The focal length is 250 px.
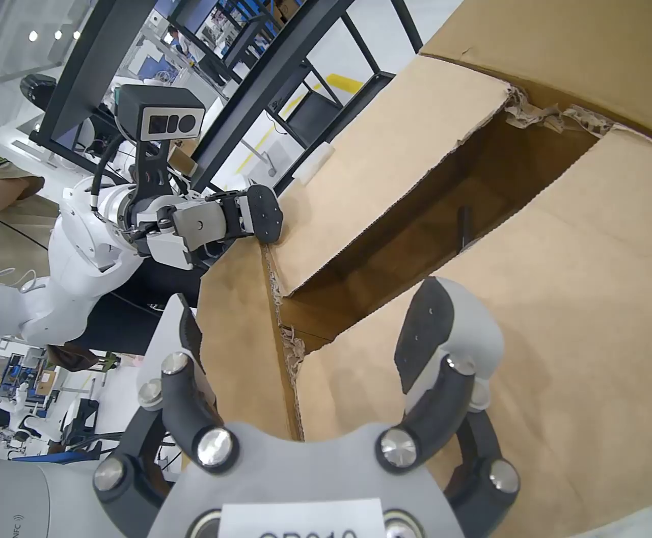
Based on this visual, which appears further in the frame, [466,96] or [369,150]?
[369,150]

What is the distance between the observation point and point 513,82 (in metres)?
0.141

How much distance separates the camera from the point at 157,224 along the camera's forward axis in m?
0.225

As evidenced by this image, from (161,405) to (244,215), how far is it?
0.212 m

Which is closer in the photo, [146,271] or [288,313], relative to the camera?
[288,313]

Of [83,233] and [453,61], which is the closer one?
[453,61]

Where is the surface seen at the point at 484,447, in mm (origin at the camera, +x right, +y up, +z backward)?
(47, -50, -69)

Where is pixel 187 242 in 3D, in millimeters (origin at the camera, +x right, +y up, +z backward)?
(-128, 29, -232)

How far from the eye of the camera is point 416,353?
0.087 meters

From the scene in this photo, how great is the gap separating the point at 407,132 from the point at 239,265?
206mm

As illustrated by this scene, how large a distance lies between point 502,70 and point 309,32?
0.561 meters

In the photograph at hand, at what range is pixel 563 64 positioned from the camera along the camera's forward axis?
11.8 centimetres

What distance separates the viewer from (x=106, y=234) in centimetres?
27.6

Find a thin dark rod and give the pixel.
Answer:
(463, 227)

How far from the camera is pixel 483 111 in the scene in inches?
5.89

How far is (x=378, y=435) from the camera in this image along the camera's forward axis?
6.0 cm

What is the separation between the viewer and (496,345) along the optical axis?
0.072m

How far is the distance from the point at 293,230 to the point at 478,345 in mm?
211
